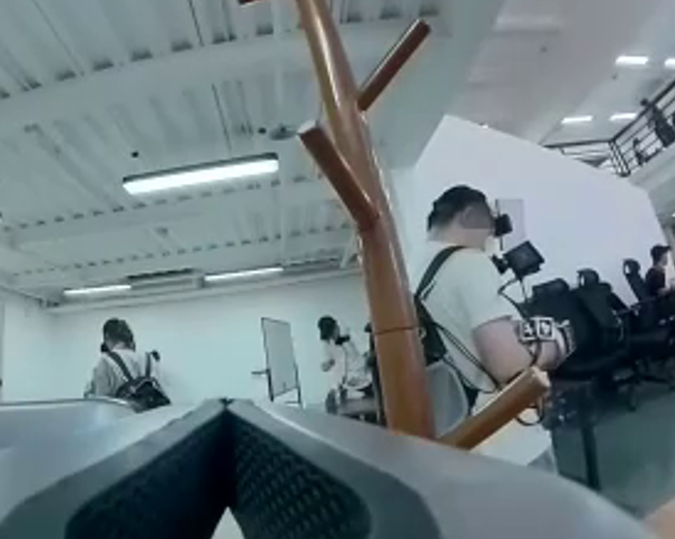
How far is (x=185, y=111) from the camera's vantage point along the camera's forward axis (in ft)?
7.717

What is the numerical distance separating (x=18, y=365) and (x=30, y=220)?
2765 millimetres

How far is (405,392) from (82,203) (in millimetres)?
4034

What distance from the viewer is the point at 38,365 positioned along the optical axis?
14.632 feet

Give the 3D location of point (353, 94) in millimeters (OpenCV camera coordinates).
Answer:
(20, -158, 325)

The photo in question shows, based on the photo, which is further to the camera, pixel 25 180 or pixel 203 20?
pixel 25 180

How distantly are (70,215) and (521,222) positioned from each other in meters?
4.462

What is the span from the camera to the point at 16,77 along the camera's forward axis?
150.7cm

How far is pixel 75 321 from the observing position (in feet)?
15.811

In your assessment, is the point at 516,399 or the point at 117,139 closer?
the point at 516,399

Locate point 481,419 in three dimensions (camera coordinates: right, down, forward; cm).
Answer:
(9.4, 9.5, 23.8)

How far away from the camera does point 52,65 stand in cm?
155.1

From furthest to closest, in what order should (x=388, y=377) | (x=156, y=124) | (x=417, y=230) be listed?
(x=417, y=230) > (x=156, y=124) > (x=388, y=377)

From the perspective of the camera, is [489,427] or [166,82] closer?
[489,427]

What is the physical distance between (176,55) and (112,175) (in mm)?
1646

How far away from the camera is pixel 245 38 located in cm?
183.9

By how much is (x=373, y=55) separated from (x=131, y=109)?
1654 mm

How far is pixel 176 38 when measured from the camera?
1710 millimetres

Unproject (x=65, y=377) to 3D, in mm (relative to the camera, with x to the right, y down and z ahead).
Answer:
(-3976, 1784, 4571)

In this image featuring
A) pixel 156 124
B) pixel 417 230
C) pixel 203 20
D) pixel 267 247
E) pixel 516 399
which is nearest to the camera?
pixel 516 399

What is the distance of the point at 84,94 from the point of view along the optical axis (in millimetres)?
1711

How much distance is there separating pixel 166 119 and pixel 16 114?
106.8 centimetres

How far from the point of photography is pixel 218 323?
538.1 cm
